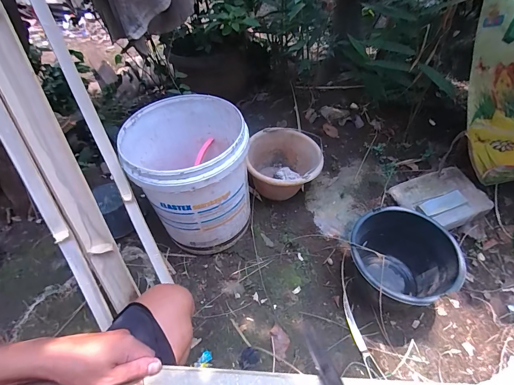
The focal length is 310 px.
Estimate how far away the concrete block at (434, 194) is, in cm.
105.8
